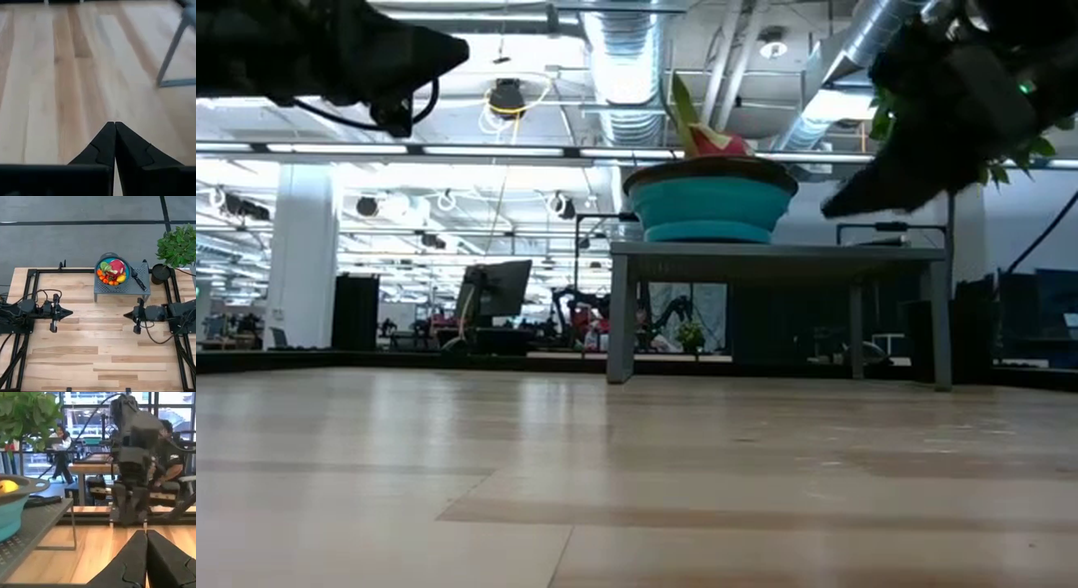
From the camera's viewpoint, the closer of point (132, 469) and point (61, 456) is point (132, 469).
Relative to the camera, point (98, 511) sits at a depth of 783 millimetres.
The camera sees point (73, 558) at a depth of 532 millimetres.
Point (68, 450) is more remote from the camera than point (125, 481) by 3668 millimetres.
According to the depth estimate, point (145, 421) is 425 millimetres from the camera.
